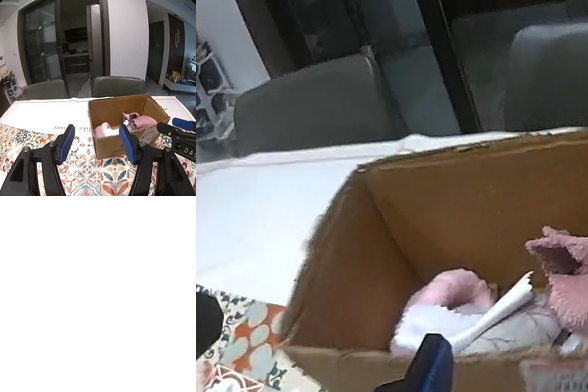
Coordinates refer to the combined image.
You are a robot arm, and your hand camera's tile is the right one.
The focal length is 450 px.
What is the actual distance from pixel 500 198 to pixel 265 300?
0.329 m

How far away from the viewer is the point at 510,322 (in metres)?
0.237

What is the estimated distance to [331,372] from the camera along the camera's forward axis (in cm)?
21.1

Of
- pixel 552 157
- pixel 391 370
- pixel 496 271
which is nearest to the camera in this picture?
pixel 391 370

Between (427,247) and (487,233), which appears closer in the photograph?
(487,233)

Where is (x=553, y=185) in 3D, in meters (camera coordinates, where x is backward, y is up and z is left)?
(-0.271, 0.007, -0.103)

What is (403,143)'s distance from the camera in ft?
2.086

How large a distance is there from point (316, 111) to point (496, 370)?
0.650 meters

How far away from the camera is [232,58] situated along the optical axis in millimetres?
1941

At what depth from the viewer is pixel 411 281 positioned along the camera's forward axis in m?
0.363

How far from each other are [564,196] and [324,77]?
1.791 feet

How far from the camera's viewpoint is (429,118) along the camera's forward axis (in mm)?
1864

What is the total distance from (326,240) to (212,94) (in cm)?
192.0

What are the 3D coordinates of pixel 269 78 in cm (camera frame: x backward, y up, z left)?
(-190.7, 51.2, 57.3)

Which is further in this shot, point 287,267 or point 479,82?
point 479,82

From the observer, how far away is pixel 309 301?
0.248 meters

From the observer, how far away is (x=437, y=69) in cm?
167.2

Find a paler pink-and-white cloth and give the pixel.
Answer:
(446, 307)
